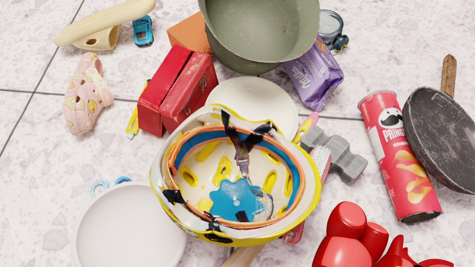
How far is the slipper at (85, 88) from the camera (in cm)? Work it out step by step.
Edge pixels: (101, 64), (70, 132)
Actual span parallel to the image plane ~ 15.7 cm
Span in the image = sqrt((101 - 70)**2 + (132 - 64)**2) = 75 px
Focal length ~ 340 px
Depth = focal length * actual span / span in the image = 340 * 15.7 / 75 = 71.2 cm
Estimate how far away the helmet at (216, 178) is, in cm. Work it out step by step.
Edge pixels: (179, 125), (284, 234)
Actual span parallel to the image plane ~ 23.5 cm
Span in the image = sqrt((284 - 179)**2 + (234 - 125)**2) = 151 px
Depth = focal length * actual span / span in the image = 340 * 23.5 / 151 = 52.9 cm
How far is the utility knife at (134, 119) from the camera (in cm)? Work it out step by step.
Edge pixels: (150, 79), (128, 137)
Actual span parallel to the image plane ~ 13.3 cm
Span in the image = sqrt((150 - 128)**2 + (137 - 79)**2) = 62 px
Depth = focal length * actual span / span in the image = 340 * 13.3 / 62 = 72.9 cm
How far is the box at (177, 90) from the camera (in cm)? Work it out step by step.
Edge pixels: (203, 52), (149, 133)
Actual span parallel to the image plane ~ 18.9 cm
Span in the image = sqrt((203 - 149)**2 + (133 - 52)**2) = 97 px
Depth = focal length * actual span / span in the image = 340 * 18.9 / 97 = 66.2 cm
